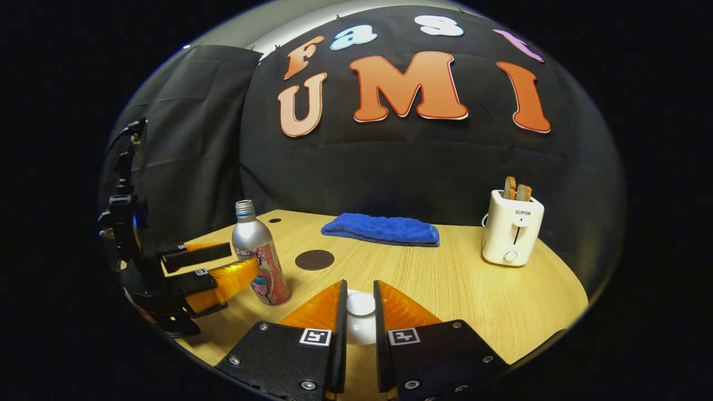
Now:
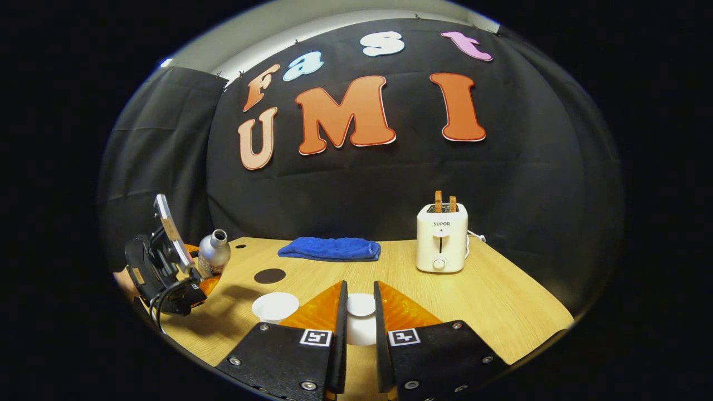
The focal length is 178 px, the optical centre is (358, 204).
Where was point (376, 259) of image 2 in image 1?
[437, 245]
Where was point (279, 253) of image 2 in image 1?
[323, 230]
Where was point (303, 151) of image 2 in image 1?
[359, 117]
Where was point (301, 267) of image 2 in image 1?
[351, 250]
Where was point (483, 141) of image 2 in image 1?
[548, 134]
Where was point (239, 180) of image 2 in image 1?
[278, 148]
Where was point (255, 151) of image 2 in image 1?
[299, 117]
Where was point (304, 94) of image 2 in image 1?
[360, 61]
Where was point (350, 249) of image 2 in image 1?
[407, 231]
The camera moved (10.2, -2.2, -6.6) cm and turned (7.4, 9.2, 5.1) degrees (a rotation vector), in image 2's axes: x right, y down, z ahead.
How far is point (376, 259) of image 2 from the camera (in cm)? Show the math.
Match in image 1: (437, 245)
Lens distortion: too large to triangulate
Depth ≈ 51.1 cm
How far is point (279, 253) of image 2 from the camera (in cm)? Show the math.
Match in image 1: (323, 230)
Lens distortion: too large to triangulate
Depth ≈ 59.3 cm
